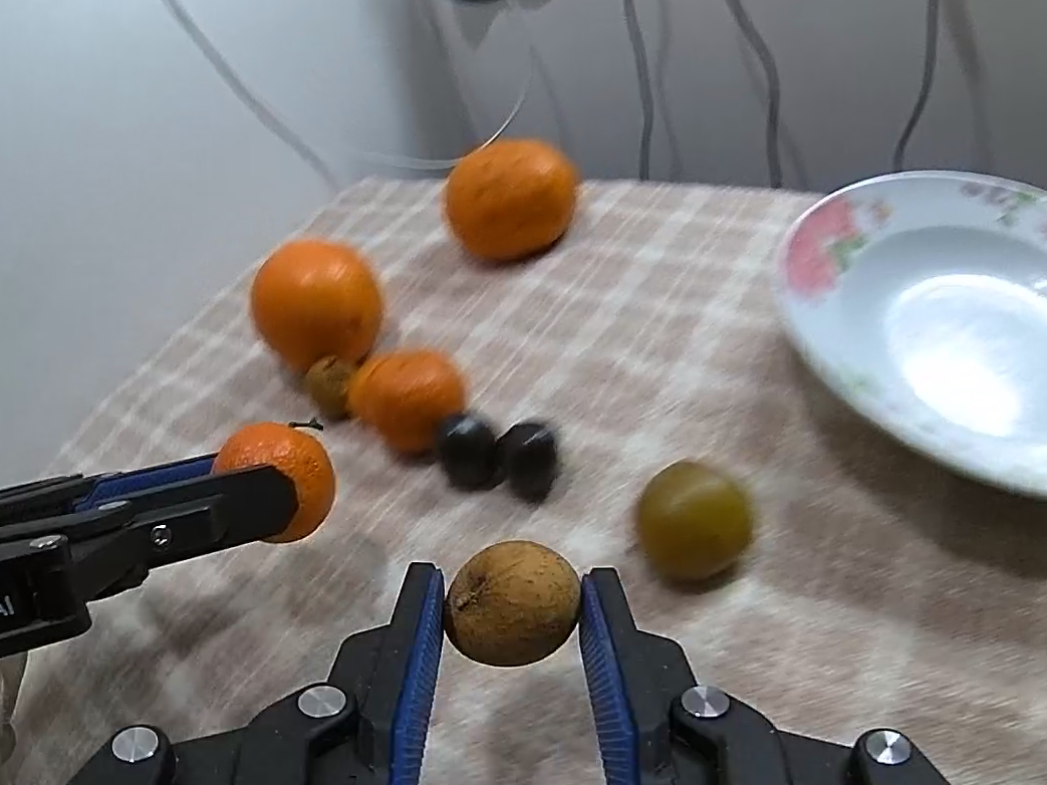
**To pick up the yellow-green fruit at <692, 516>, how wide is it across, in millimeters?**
31 millimeters

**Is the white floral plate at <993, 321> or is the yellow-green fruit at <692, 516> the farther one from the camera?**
The white floral plate

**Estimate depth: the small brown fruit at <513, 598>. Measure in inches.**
4.3 inches

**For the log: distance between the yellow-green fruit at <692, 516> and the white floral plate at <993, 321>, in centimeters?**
15.5 centimeters

